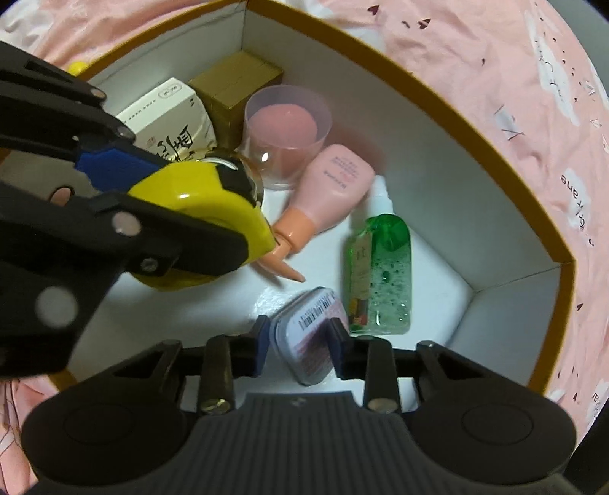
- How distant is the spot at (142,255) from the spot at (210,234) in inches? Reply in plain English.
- Straight-line distance, the spot at (210,234) to the spot at (142,255): 0.9 in.
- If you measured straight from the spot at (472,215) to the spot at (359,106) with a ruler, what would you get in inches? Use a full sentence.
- The actual distance between the spot at (472,215) and the spot at (359,106) is close to 4.3 in.
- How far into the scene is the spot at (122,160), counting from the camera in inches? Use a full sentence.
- Along the camera's viewing axis, the spot at (122,160) is 3.0 in out.
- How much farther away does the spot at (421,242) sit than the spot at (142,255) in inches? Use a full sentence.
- The depth gap between the spot at (142,255) and the farther spot at (421,242) is 6.4 in.
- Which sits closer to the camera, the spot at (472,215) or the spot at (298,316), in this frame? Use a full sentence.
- Of the two, the spot at (472,215) and the spot at (298,316), the one nearest the camera is the spot at (298,316).
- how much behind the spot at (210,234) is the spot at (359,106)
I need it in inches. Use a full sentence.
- From the camera, the spot at (359,106) is more distant than the spot at (210,234) by 3.5 in.
